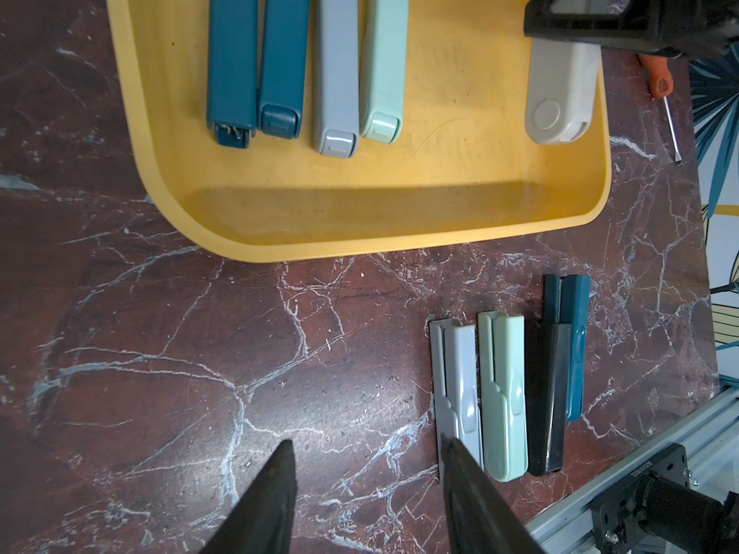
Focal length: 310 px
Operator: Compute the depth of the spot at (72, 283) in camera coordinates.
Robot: 7.0 inches.
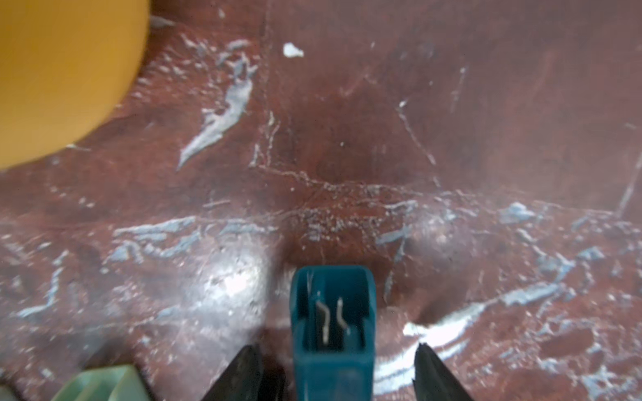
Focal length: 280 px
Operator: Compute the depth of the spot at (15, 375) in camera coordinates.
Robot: 4.8 inches.
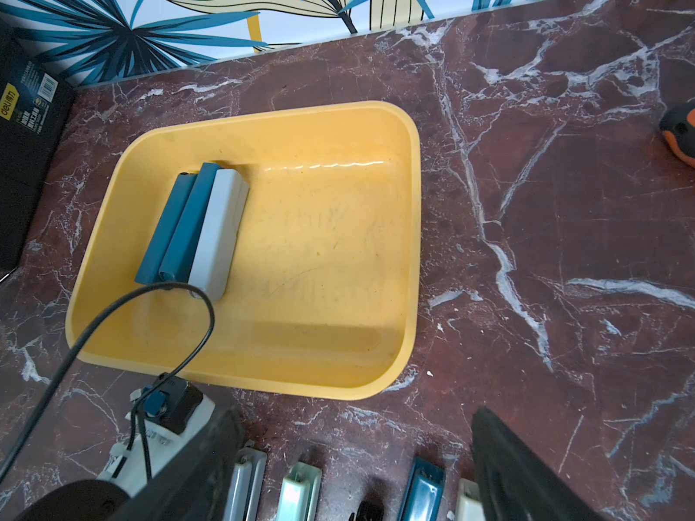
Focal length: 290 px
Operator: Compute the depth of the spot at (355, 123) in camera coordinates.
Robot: 11.7 inches.
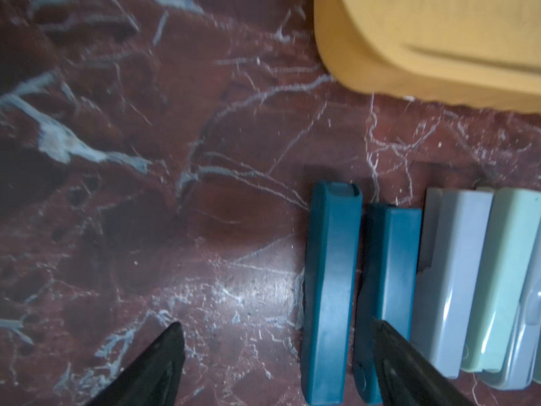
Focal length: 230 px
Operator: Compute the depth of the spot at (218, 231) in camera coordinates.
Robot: 6.6 inches.
